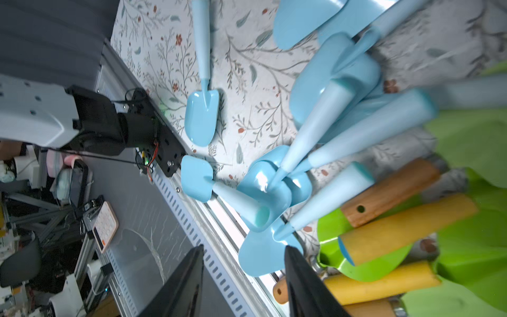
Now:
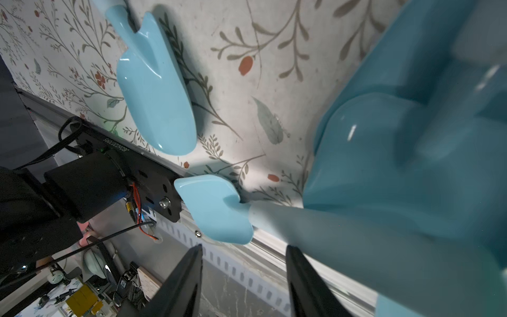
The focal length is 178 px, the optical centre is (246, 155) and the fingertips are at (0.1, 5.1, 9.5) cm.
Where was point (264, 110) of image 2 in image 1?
[239, 148]
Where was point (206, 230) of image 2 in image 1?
[185, 189]
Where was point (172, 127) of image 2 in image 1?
[200, 133]
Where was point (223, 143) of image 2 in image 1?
[218, 151]
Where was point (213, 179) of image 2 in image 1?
[205, 163]
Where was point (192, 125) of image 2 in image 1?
[210, 138]
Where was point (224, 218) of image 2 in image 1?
[199, 185]
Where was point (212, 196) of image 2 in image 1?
[199, 172]
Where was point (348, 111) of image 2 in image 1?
[261, 164]
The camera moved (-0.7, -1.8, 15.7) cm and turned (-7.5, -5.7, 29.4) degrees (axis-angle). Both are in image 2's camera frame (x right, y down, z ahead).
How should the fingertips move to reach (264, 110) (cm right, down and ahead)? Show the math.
In image 1: (239, 148)
Lens distortion: small, but non-square pixels can throw off triangulation
Estimated depth ≈ 10.7 cm
Right of the camera ≈ 1.1 cm
Down from the camera ≈ -2.5 cm
From the fingertips = (right, down, depth) − fingertips = (1.1, -2.5, 10.7) − (0.1, 5.1, 9.5) = (1.0, -7.6, 1.2) cm
Between the fingers? no
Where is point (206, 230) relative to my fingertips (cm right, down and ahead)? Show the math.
In image 1: (185, 189)
Lens distortion: small
Corrected for the turn = (185, 189) rotated by (7.5, 5.7, -29.4) degrees = (222, 186)
Parallax in y = 186 − 230 = -44 px
Pixels from centre = 186 − 155 = 31 px
Depth = (focal length × move down − pixels from centre × move ahead) / parallax = (178 × (-1.8) − 31 × 15.7) / (-44) = (-320.4 − 486.7) / (-44) = -807.1 / (-44) = 18.3 cm
Right of the camera ≈ -4.1 cm
Down from the camera ≈ 7.2 cm
From the fingertips = (right, down, depth) − fingertips = (-4.1, 7.2, 18.3) − (0.1, 5.1, 9.5) = (-4.2, 2.1, 8.8) cm
Between the fingers? no
